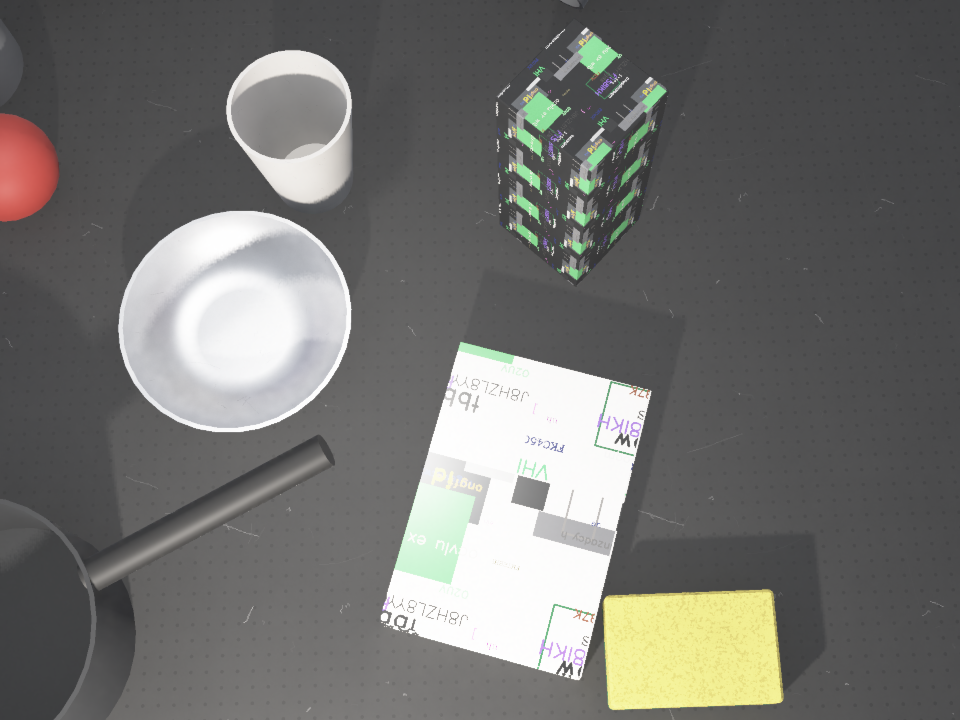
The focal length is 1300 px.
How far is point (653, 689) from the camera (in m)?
0.835
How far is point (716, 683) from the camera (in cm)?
83.5
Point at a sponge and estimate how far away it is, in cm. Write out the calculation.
Pixel: (691, 649)
Opposite edges: (605, 652), (778, 646)
Apparent size = √((778 − 605)² + (652 − 646)²) = 173 px
Actual size ≈ 11.2 cm
Distance = focal length × actual size / apparent size = 1300 × 11.2 / 173 = 84.2 cm
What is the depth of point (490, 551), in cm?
86.1
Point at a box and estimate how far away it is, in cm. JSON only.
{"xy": [576, 149], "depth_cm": 76.2}
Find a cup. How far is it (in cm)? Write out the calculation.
Pixel: (294, 125)
Opposite edges: (254, 62), (350, 186)
Apparent size = √((350 − 254)² + (186 − 62)²) = 157 px
Actual size ≈ 11.7 cm
Distance = focal length × actual size / apparent size = 1300 × 11.7 / 157 = 96.9 cm
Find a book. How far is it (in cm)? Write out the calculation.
Pixel: (517, 510)
Opposite edges: (479, 652), (558, 367)
Apparent size = √((558 − 479)² + (652 − 367)²) = 296 px
Actual size ≈ 20.0 cm
Distance = focal length × actual size / apparent size = 1300 × 20.0 / 296 = 87.8 cm
